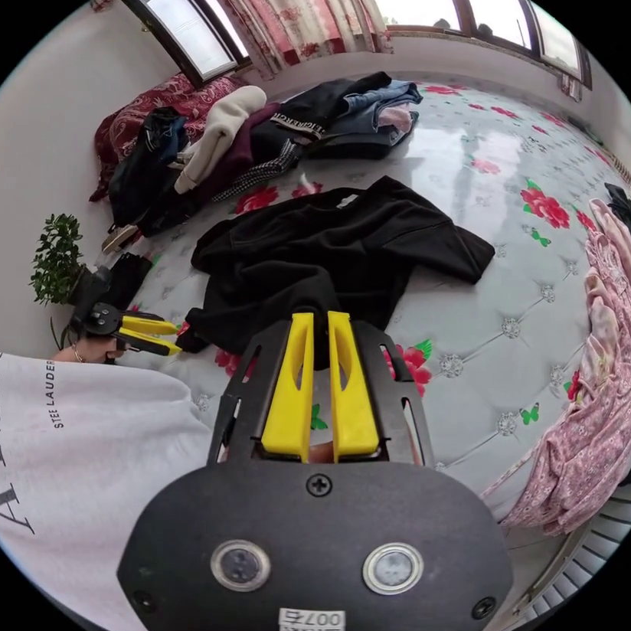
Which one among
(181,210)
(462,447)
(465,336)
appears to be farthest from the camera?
(181,210)

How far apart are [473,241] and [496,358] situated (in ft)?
0.650

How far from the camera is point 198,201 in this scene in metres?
0.623

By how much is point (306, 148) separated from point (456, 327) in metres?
0.609

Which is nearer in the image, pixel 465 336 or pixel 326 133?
pixel 465 336

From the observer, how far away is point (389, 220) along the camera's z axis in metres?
0.342

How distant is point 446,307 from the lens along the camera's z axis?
295 mm

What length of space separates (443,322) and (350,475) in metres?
0.304

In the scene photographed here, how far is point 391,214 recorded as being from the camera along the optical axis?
346mm

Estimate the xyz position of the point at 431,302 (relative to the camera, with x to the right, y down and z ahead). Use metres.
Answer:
(0.179, -0.021, 0.305)

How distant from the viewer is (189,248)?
590mm

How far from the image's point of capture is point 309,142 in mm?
466

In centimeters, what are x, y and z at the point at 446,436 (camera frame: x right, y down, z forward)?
(17.3, 15.7, 22.7)

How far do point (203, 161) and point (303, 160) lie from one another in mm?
310

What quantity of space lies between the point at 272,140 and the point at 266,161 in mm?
68

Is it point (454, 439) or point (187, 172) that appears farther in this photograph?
point (187, 172)

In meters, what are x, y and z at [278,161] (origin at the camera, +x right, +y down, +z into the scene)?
(-0.107, -0.458, 0.540)

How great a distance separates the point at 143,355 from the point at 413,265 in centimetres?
67.3

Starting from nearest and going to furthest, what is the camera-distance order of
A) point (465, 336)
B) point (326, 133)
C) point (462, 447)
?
point (462, 447) < point (465, 336) < point (326, 133)

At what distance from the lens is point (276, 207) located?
1.442ft

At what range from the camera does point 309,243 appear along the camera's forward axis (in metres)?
0.357

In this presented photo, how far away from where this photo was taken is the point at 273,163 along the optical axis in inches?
20.95

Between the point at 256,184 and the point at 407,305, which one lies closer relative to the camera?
the point at 407,305
